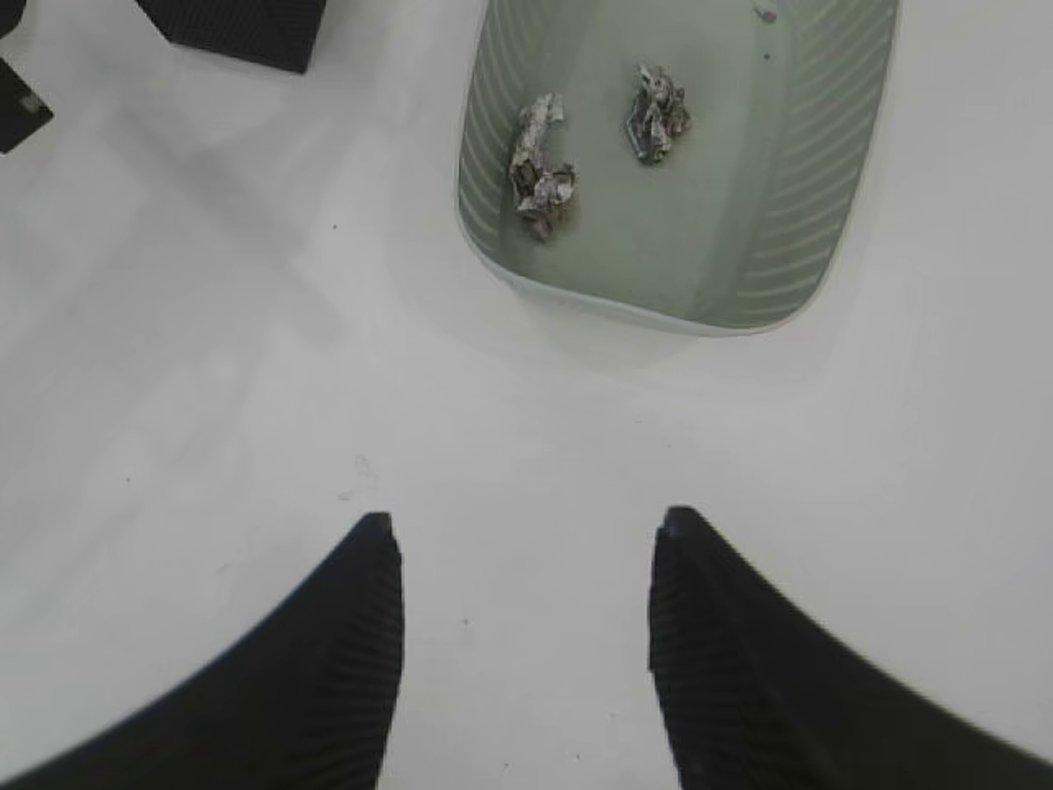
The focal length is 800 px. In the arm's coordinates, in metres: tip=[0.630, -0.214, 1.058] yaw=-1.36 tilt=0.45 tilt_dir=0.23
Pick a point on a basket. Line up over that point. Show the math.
Basket: pixel (823, 216)
Going straight down, the gripper lands at: (517, 427)
Error right in the picture ≈ 0.126 m
Error up in the picture ≈ 0.090 m
Picture right, in the arm's axes = (cos(yaw), sin(yaw)) = (cos(-1.36), sin(-1.36)) = (0.209, -0.978)
Picture up, in the arm's axes = (-sin(yaw), cos(yaw)) = (0.978, 0.209)
Move = error right × picture right + error up × picture up = 0.126 × (0.209, -0.978) + 0.090 × (0.978, 0.209) = (0.114, -0.104) m
Goal = tip + move = (0.630, -0.214) + (0.114, -0.104) = (0.744, -0.318) m
Distance to move = √(0.114² + (-0.104)²) = 0.154 m
Already lined up (within 0.02 m)? 0.154 ≥ 0.02, so no
